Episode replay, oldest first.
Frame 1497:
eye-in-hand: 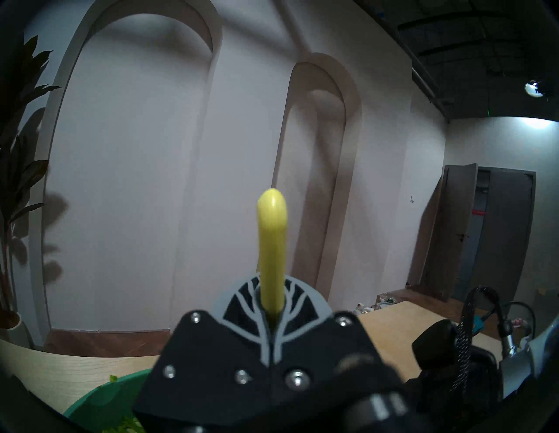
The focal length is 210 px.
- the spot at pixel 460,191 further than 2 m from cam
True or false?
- True
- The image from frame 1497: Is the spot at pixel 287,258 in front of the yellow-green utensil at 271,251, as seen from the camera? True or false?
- False
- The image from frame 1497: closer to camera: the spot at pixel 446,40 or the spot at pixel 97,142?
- The spot at pixel 97,142
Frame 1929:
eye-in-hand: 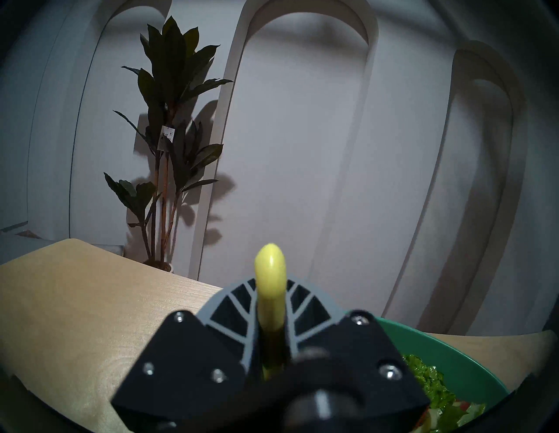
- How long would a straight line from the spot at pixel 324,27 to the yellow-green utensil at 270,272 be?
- 1.69 m
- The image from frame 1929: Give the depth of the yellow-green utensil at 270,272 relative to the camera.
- 0.08 m
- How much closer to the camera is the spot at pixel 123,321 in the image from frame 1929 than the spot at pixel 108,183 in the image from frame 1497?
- 0.87 m
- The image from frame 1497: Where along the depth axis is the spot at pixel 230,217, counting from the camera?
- 1.30 m
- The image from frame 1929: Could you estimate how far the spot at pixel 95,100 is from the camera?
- 1.38 m
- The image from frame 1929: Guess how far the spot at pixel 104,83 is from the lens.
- 1.35 m
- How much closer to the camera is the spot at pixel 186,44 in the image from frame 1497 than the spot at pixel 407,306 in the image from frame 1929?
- 0.32 m
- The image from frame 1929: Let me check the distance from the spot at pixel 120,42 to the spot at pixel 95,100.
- 0.49 m
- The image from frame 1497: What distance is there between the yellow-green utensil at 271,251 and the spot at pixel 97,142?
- 1.41 m
